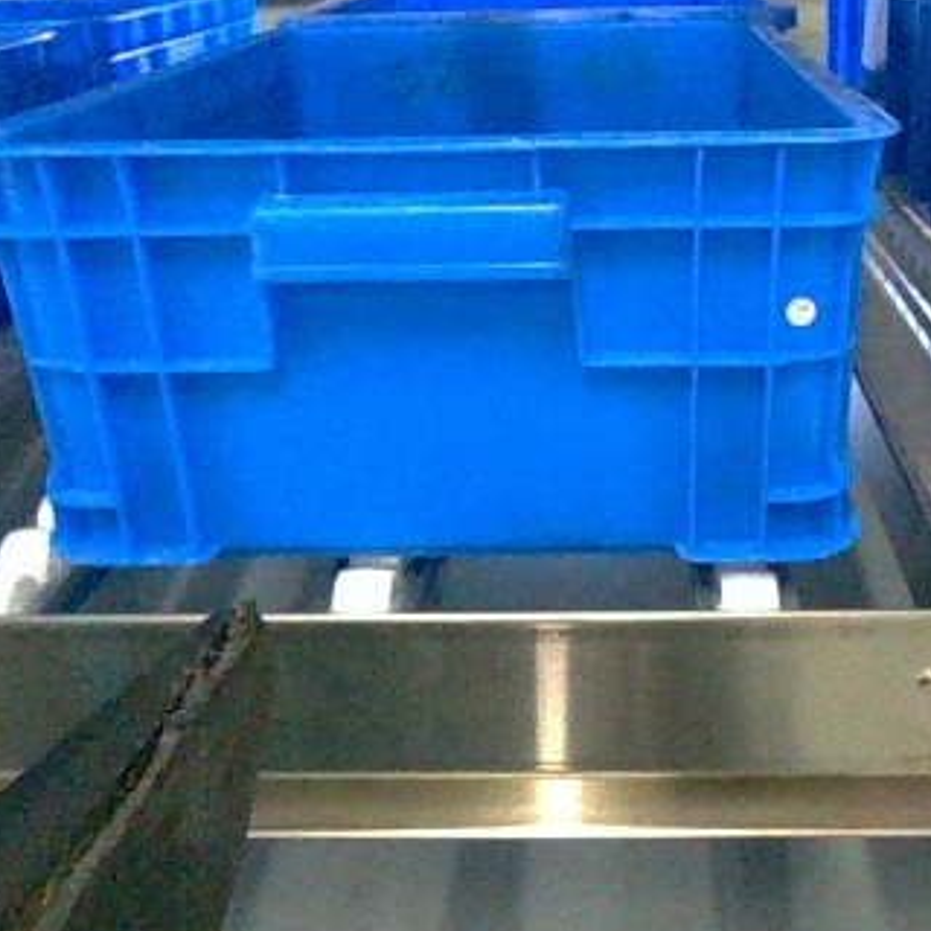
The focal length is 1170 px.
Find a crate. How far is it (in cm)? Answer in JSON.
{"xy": [423, 289], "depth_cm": 39.0}
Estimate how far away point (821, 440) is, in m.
0.423
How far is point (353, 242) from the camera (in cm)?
36.8
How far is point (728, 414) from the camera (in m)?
0.416
